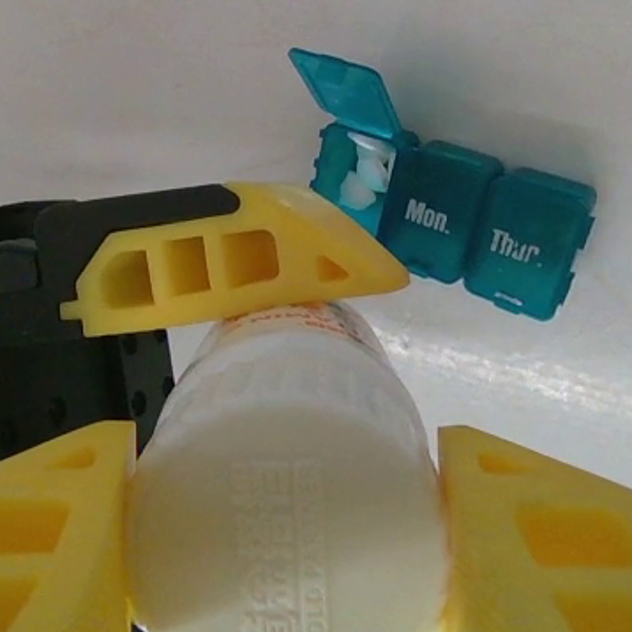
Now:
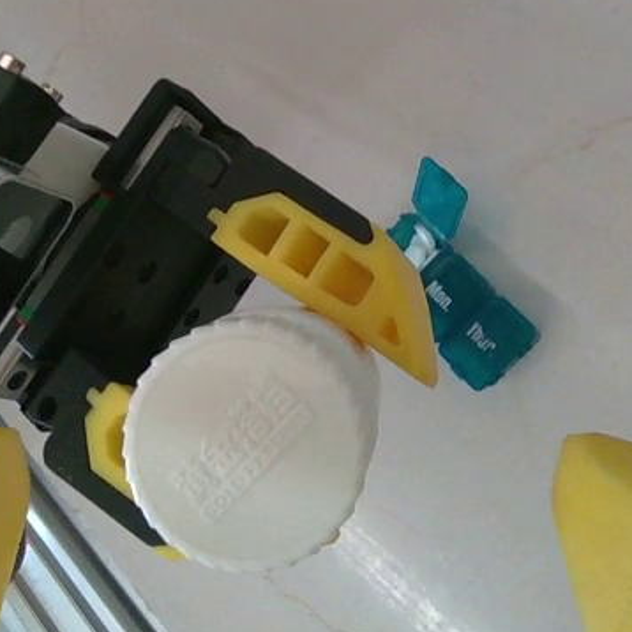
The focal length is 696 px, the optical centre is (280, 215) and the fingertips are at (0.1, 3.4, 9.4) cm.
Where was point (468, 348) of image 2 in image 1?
[506, 267]
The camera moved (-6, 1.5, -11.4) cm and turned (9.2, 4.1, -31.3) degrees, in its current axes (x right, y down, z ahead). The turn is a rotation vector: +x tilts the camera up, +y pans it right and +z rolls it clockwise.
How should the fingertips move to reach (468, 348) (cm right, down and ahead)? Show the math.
Match in image 1: (506, 267)
Lens distortion: small
Without the rotation = (506, 267) rotated by (-9.2, -4.1, 31.3) degrees = (371, 474)
Shift in y = 474 − 348 = 126 px
Pixels from centre = 474 − 215 = 259 px
Depth = (focal length × move down − pixels from centre × move ahead) / shift = (696 × 1.5 − 259 × (-11.4)) / 126 = (1044 − (-2952.6)) / 126 = 3996.6 / 126 = 31.7 cm
Right of the camera = (x − centre x) × depth / focal length = (468 − 280) × 31.7 / 696 = 8.6 cm
Down from the camera = (y − centre y) × depth / focal length = (348 − 215) × 31.7 / 696 = 6.1 cm
From the fingertips = (right, down, depth) − fingertips = (8.6, 6.1, 31.7) − (0.1, 3.4, 9.4) = (8.5, 2.7, 22.3) cm
If I closed now, would that point be between the fingertips? no
